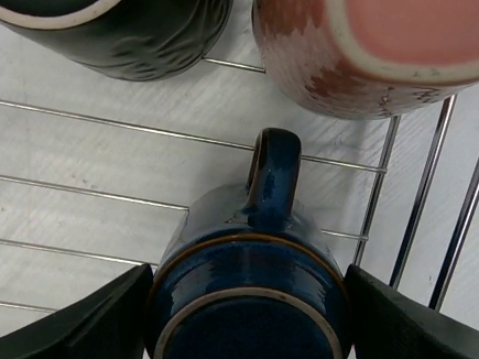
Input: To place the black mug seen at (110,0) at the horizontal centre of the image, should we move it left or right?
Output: right
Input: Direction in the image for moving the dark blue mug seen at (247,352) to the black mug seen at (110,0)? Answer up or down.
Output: up
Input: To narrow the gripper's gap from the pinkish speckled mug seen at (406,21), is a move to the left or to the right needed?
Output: right
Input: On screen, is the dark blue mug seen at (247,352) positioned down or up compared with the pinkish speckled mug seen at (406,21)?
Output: down
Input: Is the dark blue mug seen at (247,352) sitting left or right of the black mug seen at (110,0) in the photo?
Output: right
